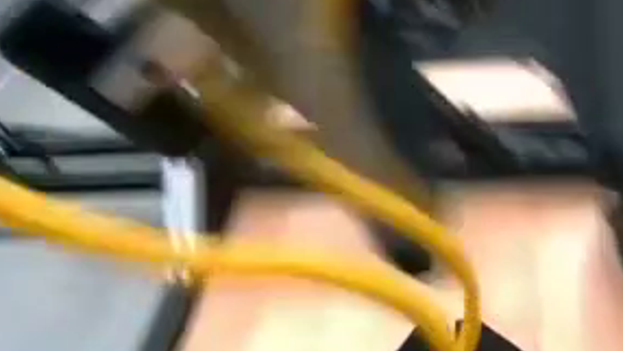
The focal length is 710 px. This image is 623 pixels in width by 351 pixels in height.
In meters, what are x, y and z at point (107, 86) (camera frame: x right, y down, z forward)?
(-0.046, -0.020, 0.170)

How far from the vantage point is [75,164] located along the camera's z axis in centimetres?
66.2

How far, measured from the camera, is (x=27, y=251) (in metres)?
2.04

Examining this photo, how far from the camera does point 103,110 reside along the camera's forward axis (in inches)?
6.72

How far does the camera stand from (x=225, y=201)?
594 millimetres

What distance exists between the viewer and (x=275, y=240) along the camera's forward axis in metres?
0.55

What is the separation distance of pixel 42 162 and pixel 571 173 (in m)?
0.47

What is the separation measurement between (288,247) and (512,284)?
0.566ft

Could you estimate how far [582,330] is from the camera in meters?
0.42

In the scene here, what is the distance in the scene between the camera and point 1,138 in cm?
68.2

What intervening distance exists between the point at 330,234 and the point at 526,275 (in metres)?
0.15

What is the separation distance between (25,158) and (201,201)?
21.7cm

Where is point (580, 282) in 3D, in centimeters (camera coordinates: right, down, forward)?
(18.1, 7.1, 45.3)

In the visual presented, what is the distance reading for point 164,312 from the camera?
507mm

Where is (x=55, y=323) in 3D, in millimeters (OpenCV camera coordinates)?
(-614, 362, 1764)

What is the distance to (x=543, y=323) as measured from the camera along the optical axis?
1.414 ft

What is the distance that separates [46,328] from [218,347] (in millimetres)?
1427
